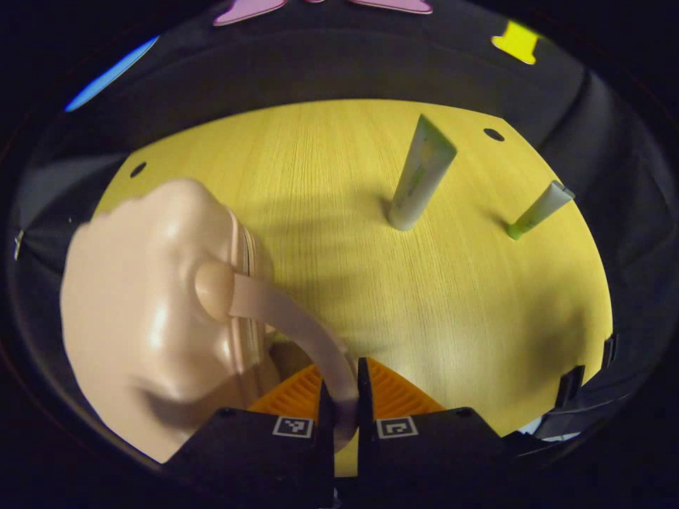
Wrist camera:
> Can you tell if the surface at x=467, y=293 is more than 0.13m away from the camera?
Yes
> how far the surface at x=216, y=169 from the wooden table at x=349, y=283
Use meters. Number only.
0.270
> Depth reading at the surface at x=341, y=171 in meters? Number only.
0.271
